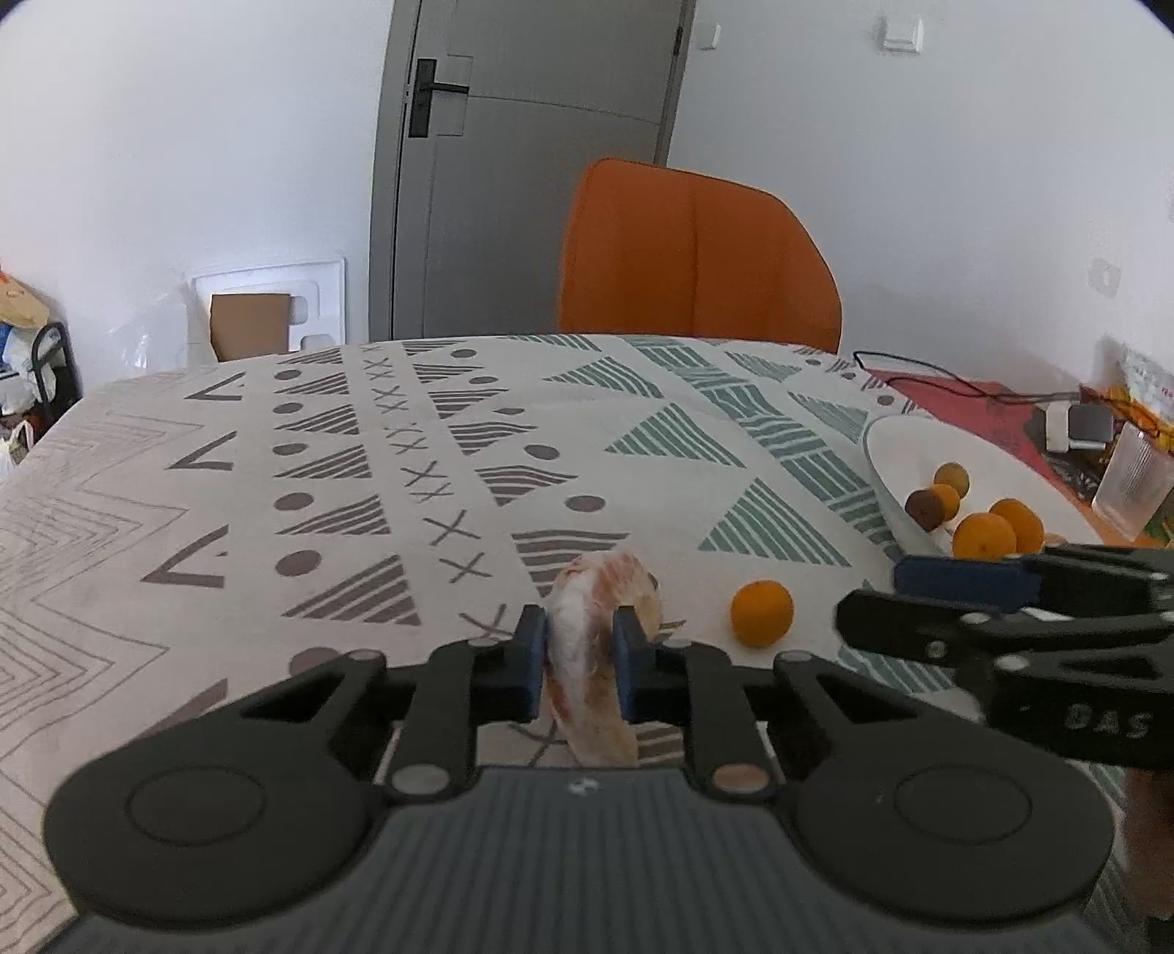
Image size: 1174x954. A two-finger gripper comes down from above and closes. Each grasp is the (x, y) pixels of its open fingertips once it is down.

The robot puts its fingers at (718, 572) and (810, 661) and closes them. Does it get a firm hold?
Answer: No

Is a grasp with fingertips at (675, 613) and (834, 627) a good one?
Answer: Yes

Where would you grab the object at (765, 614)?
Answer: [[686, 616], [824, 621]]

